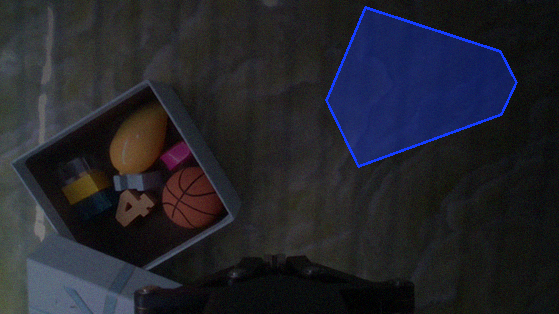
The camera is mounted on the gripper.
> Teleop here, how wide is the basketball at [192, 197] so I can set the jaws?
Approximately 2.0 inches.
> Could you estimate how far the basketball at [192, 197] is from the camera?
Approximately 14.3 inches.
